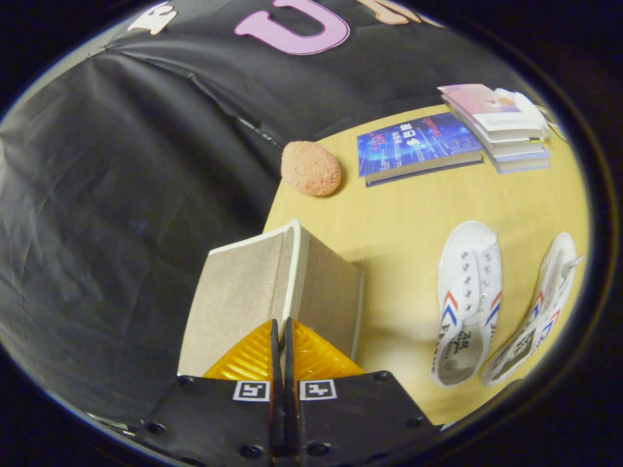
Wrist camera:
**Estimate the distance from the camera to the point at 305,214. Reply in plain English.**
The depth is 61.5 cm.

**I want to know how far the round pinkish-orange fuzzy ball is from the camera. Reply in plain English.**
Depth: 52.2 cm.

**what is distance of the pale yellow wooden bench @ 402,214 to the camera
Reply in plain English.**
Looks like 40.7 cm.

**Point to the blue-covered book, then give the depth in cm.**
415,148, 41.1 cm

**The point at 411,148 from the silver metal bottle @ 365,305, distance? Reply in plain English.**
I don't see a silver metal bottle.

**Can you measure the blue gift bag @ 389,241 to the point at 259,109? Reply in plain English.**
I'd need a view that shows the blue gift bag, and this one doesn't.

